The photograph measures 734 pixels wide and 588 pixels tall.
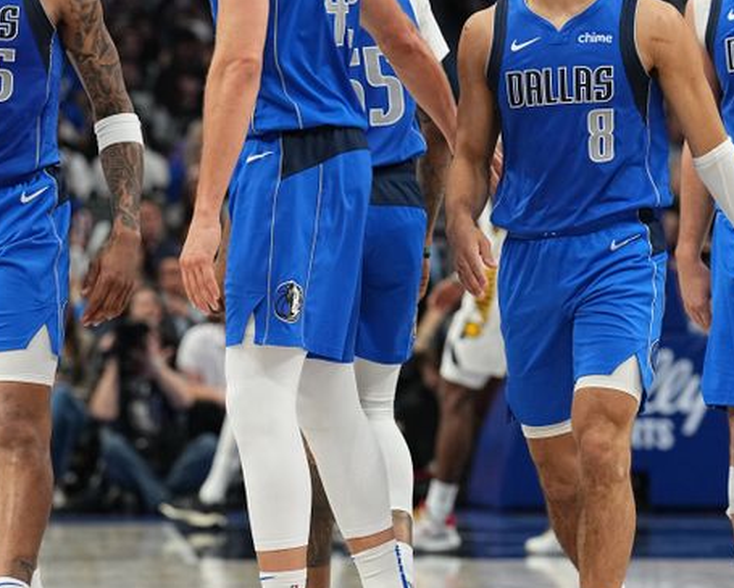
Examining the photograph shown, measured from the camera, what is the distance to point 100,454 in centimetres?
2621

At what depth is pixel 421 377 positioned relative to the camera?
88.6ft

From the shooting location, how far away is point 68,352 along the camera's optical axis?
84.7 ft

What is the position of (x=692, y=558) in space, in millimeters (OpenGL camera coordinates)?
(1630, -1319, -20090)

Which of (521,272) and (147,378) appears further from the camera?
(147,378)

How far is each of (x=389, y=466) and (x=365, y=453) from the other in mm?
1812

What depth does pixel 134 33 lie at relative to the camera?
40646 mm

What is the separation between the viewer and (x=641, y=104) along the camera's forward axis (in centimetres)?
1140

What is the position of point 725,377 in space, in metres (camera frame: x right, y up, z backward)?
(1.08, -0.25, -12.12)

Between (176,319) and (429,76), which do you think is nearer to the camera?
(429,76)

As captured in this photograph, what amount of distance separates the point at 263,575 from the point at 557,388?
1.39 m

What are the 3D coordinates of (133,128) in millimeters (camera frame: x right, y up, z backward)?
(-704, 498, -12063)

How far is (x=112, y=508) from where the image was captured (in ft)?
86.8

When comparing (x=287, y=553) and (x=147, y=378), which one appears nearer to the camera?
(x=287, y=553)

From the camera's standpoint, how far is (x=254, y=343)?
1054 centimetres

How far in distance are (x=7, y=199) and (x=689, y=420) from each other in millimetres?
13707

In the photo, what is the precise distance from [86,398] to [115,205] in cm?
1401

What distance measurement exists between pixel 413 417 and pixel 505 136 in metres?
15.1

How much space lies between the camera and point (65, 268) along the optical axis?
1174 cm

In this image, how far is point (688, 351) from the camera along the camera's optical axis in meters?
24.8

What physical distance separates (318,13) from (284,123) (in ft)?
1.17
